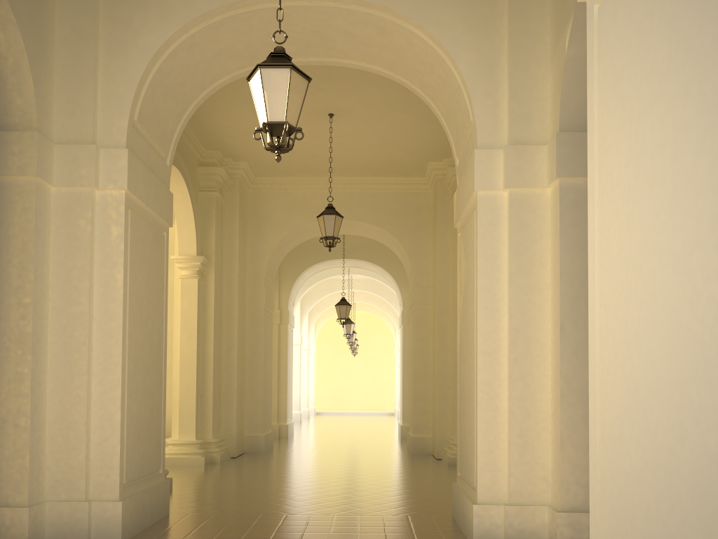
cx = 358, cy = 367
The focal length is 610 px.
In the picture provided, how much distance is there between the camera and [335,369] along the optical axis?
4141 centimetres

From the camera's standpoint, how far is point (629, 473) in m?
2.60

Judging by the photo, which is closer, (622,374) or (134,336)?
(622,374)

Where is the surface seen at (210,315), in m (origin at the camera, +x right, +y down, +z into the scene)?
(-3.16, -1.10, 13.01)

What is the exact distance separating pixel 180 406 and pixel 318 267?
341 inches

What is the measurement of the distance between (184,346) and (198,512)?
5.67m

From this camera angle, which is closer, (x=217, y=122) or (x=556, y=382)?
(x=556, y=382)

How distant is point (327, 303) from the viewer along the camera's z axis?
106 feet

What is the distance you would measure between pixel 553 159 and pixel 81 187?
15.3 ft

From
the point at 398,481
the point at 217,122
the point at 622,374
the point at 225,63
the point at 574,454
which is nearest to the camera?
the point at 622,374

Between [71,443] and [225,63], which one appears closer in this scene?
[71,443]

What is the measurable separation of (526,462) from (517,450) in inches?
5.6

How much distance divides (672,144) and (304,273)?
17747 millimetres

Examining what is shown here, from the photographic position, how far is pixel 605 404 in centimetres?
286

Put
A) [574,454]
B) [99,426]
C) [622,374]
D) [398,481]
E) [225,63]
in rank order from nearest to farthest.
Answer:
[622,374] → [574,454] → [99,426] → [225,63] → [398,481]

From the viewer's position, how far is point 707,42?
202 cm

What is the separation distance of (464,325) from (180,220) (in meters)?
7.67

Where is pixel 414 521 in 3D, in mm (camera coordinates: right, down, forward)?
(657, 1816, 7235)

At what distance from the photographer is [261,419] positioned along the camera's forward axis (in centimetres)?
1469

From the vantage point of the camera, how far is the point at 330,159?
1354 cm

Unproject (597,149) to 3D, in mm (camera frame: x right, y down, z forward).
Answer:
(1169, -1068, 3015)

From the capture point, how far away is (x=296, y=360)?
28292 millimetres

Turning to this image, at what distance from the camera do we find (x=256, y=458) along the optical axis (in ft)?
44.5
